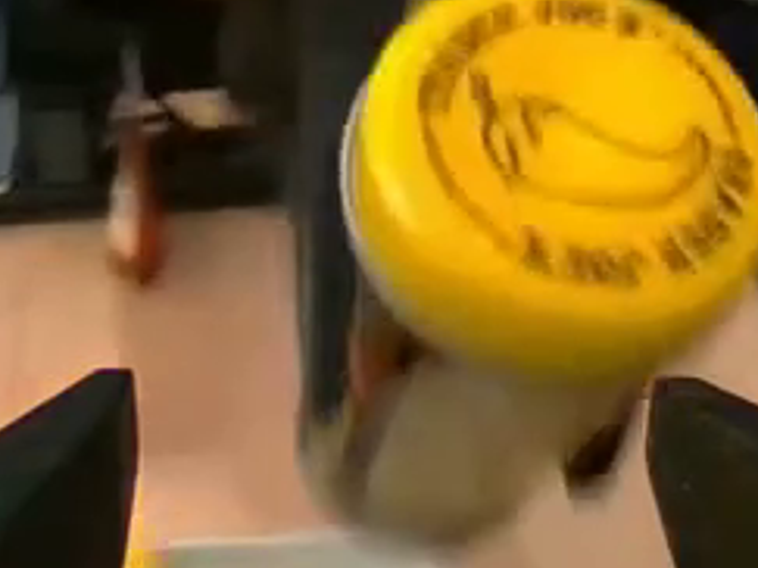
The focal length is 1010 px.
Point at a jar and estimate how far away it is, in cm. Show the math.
Position in the image: (556, 157)
Edge pixels: (351, 240), (743, 292)
Span in pixels = √((743 − 351)² + (292 − 240)²) = 395 px
Physical span ≈ 4.1 cm
Distance = focal length × physical span ÷ span in pixels = 1010 × 4.1 ÷ 395 = 10.5 cm
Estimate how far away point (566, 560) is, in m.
0.362
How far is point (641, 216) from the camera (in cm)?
10.7
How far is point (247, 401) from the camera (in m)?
0.439
